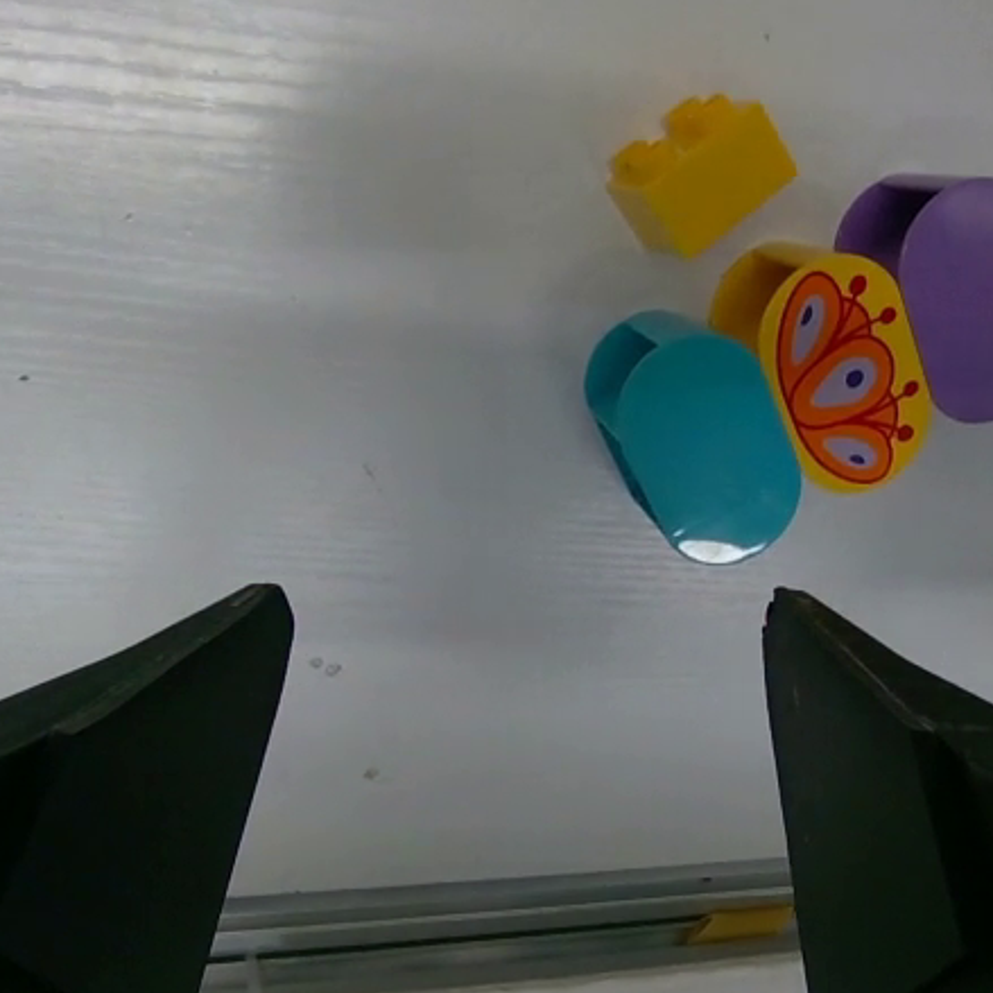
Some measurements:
Supposing the image were spun a quarter turn four times, would the purple block at pixel (x=962, y=240) lie to the right or left of the yellow brick at pixel (x=686, y=186)?
[A] left [B] right
Answer: B
After rotating the image 360 degrees, is the purple block at pixel (x=962, y=240) on the left or right of the yellow brick at pixel (x=686, y=186)?
[A] left [B] right
Answer: B
